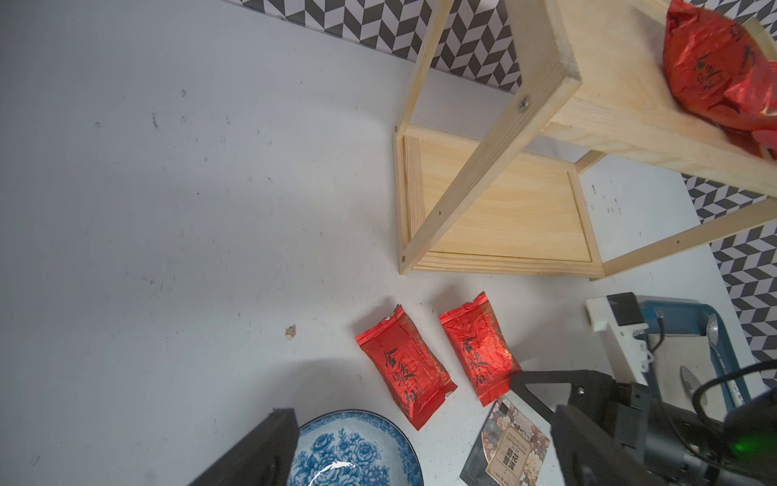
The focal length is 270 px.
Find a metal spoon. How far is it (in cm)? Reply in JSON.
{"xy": [713, 333], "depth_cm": 45.8}
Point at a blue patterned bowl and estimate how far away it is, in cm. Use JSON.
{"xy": [354, 449], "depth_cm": 23.6}
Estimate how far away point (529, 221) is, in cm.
37.7
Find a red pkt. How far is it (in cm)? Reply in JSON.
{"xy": [417, 378], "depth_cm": 25.8}
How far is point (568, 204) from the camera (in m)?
0.41
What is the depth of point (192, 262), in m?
0.24
